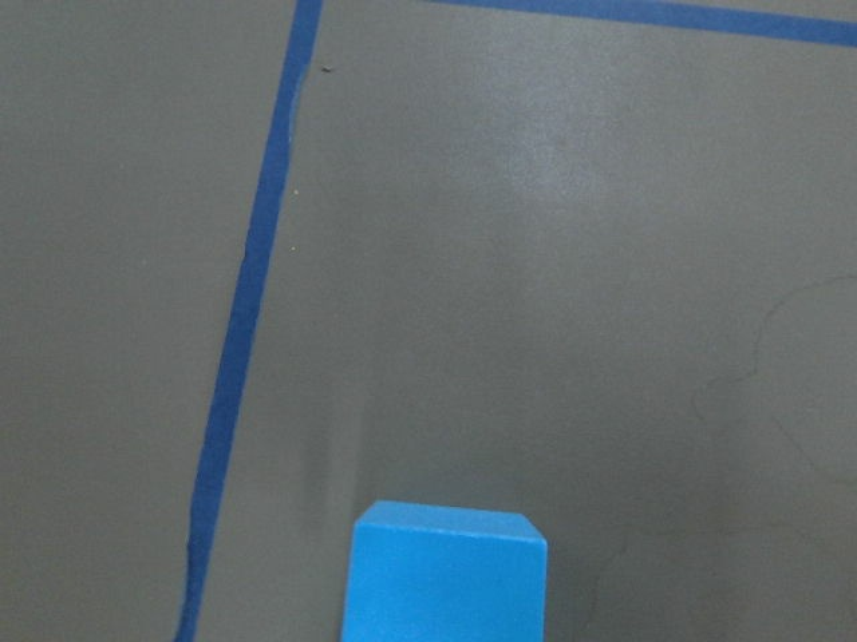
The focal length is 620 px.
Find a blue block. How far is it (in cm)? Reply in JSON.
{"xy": [438, 574], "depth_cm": 14.6}
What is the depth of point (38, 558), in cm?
20.5
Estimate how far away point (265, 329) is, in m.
0.22
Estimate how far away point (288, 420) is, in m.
0.21
